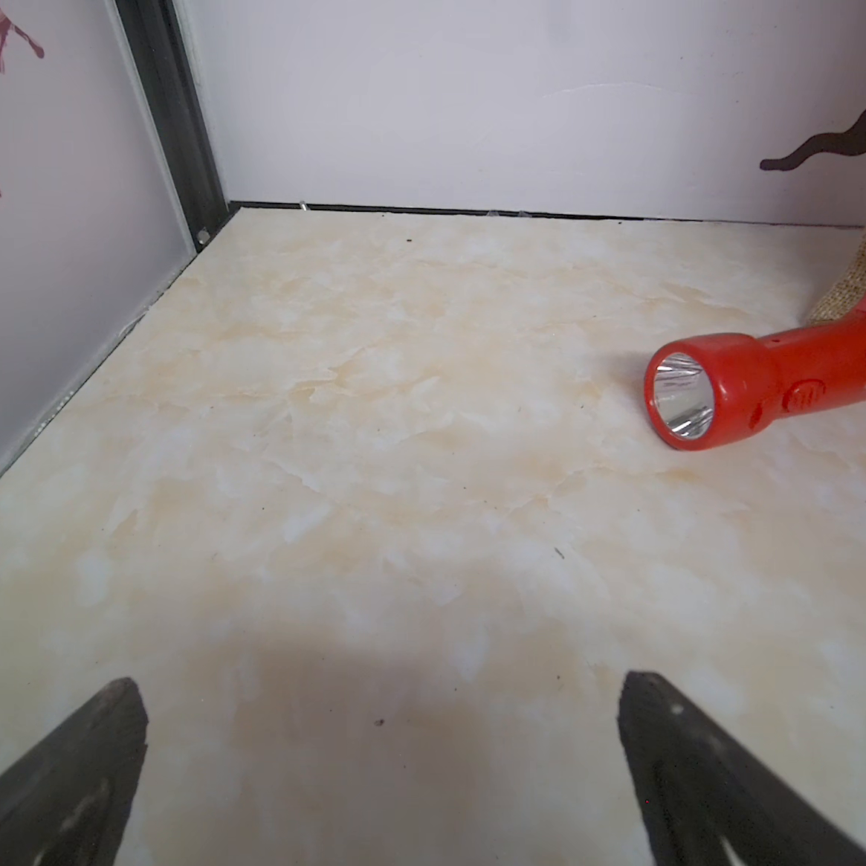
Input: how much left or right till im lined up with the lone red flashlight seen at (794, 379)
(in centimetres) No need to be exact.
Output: 17 right
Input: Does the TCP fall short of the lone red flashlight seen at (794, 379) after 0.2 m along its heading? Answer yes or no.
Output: no
